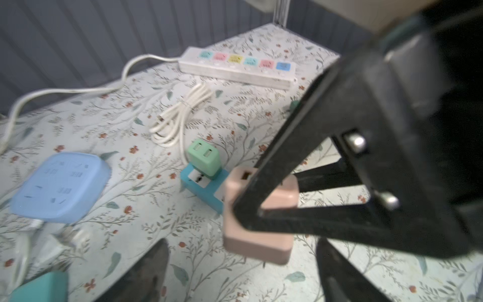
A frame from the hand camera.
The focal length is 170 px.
Consider two statements: the square blue socket block near (282, 66) is to the right of the teal plug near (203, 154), and the square blue socket block near (282, 66) is to the left of the teal plug. Which statement fails, the second claim or the first claim?
the second claim

From the camera's viewpoint, would 'go left of the teal plug' be a good hint for finding the square blue socket block near (282, 66)?
no

